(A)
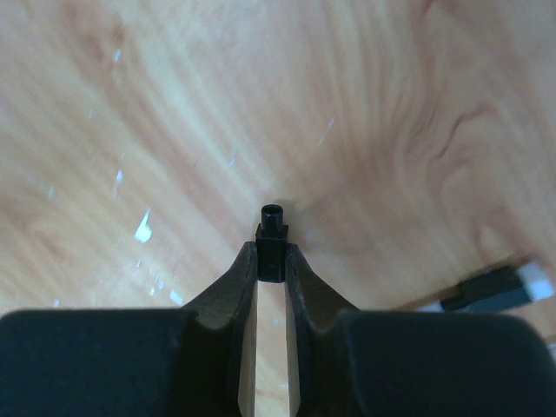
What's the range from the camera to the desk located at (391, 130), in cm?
12.4

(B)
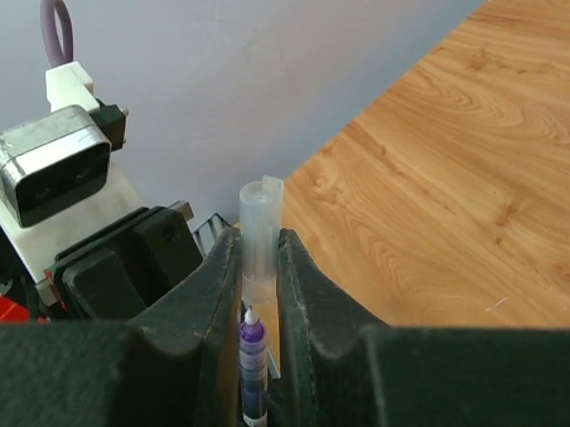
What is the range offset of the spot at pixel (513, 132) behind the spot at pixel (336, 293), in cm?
44.1

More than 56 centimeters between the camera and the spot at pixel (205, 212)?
yes

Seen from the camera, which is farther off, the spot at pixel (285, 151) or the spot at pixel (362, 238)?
spot at pixel (285, 151)

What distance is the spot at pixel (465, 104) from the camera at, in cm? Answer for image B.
61.2

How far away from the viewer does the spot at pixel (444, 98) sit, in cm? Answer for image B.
64.5

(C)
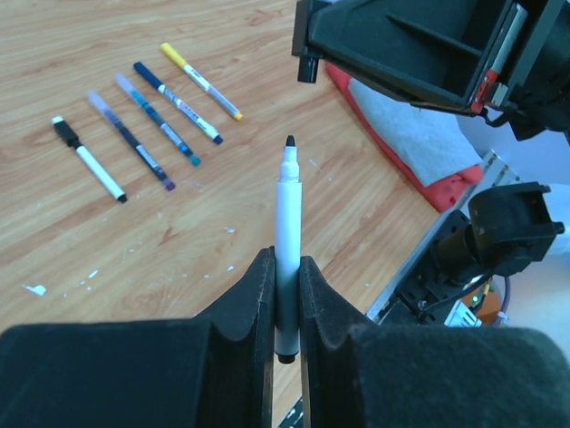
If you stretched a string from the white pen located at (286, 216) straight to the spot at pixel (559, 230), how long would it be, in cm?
33.3

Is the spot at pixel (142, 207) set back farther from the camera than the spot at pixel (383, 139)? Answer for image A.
yes

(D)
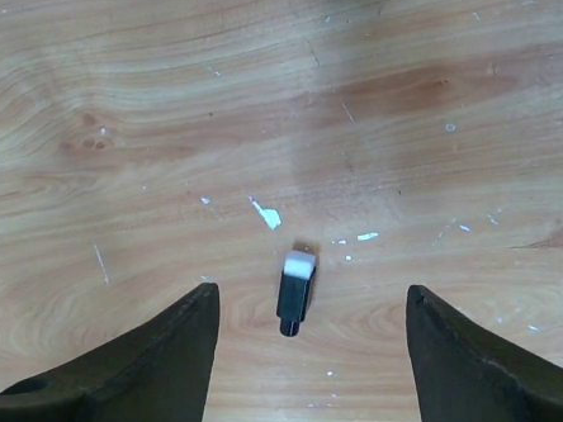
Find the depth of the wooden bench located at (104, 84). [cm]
20.3

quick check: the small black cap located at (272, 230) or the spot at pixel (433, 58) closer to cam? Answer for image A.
spot at pixel (433, 58)

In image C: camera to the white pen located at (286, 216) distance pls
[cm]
12.4

